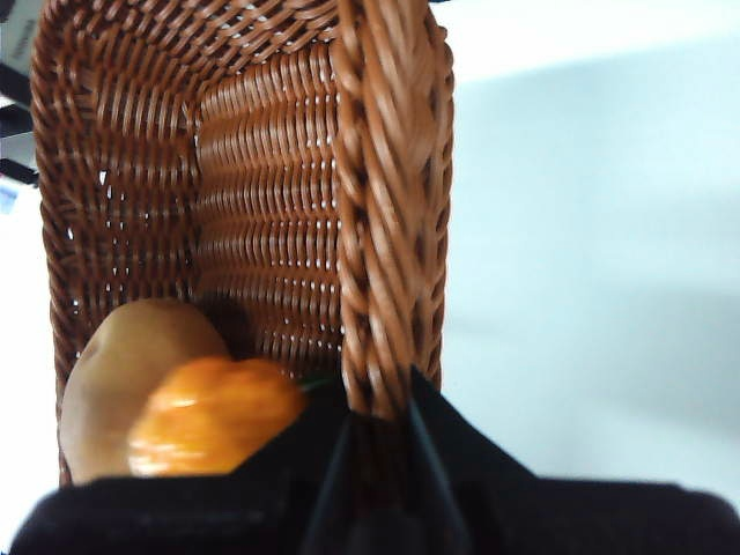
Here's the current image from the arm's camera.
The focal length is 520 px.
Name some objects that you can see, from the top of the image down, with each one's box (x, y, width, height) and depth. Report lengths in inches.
- brown wicker basket: [32, 0, 420, 417], 8.5 in
- brown potato: [59, 299, 170, 184], 7.3 in
- orange pumpkin: [128, 357, 178, 119], 6.4 in

